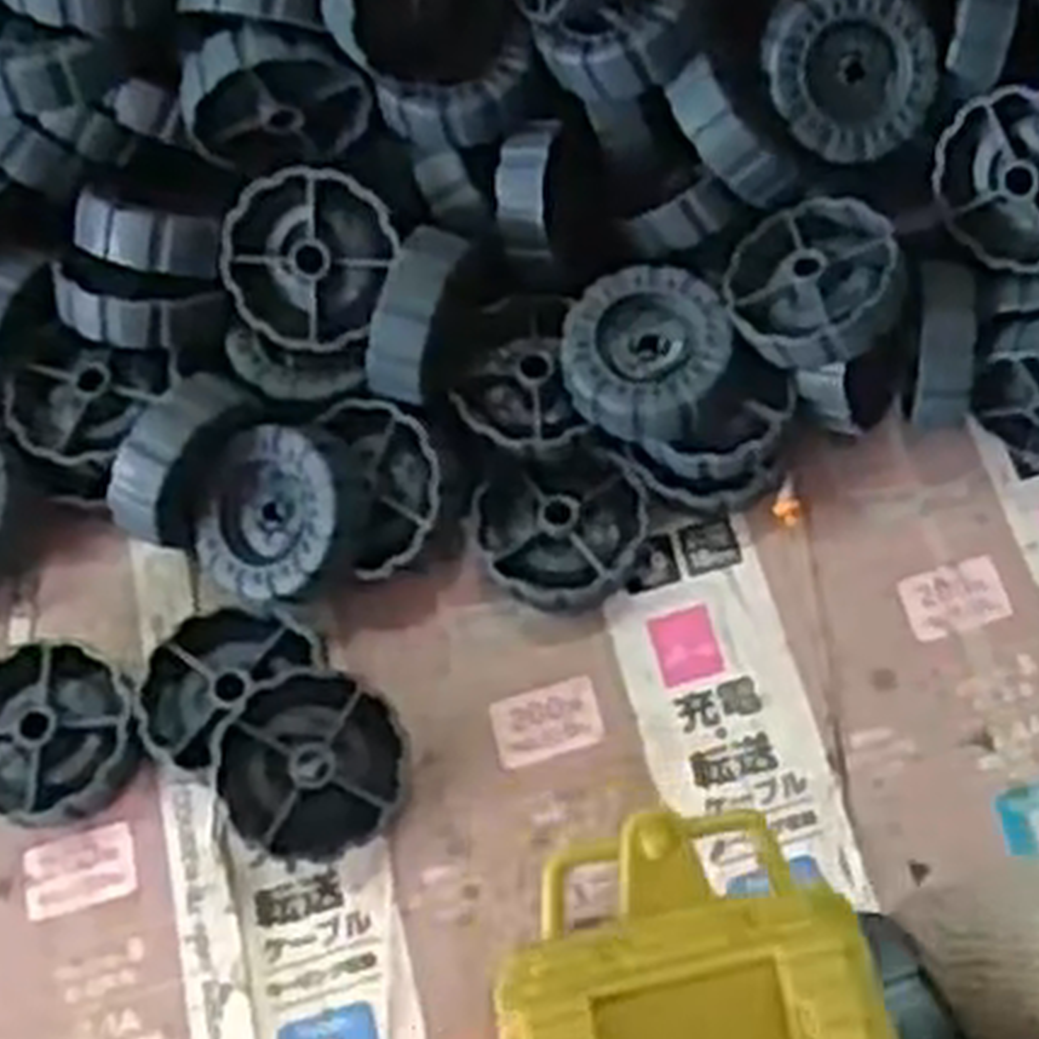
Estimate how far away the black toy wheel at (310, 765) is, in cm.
34.2
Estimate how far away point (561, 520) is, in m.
0.364
